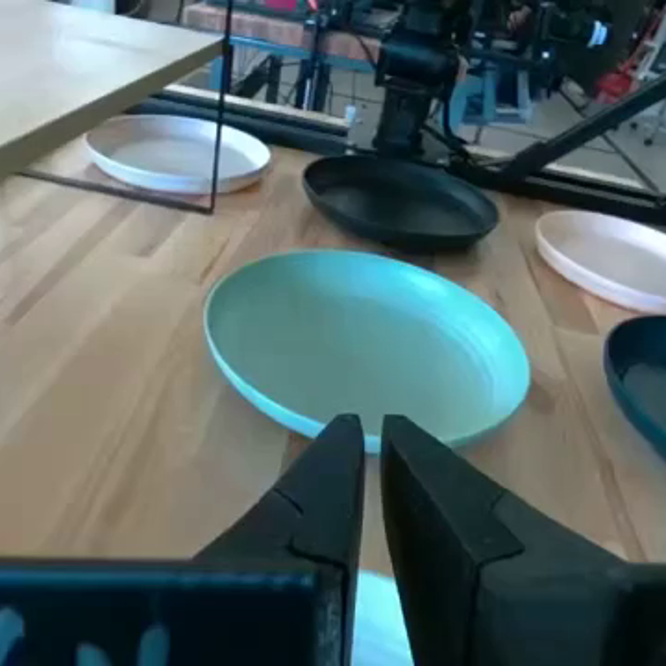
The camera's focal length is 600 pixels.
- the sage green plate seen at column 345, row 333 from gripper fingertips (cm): 28.8
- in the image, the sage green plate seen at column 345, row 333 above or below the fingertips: above
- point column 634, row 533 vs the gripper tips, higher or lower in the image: lower
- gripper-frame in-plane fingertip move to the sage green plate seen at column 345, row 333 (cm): 0.4 right and 7.7 down
